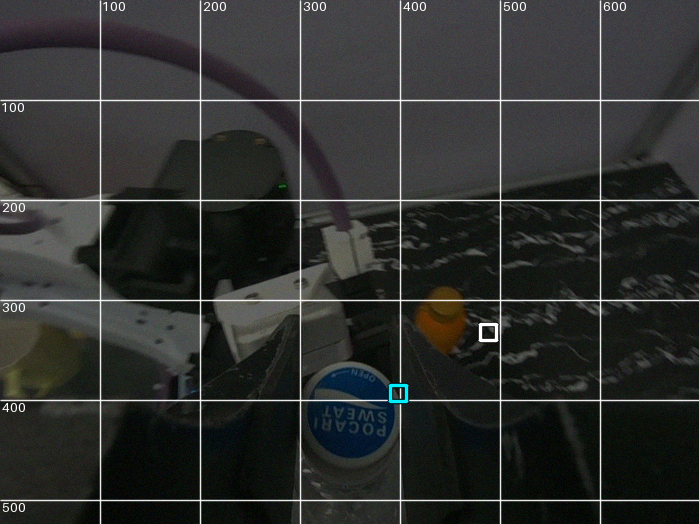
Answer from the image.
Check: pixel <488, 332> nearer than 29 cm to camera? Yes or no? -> no
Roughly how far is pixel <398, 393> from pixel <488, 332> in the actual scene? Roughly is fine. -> 53 cm
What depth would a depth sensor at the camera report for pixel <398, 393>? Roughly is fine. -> 13 cm
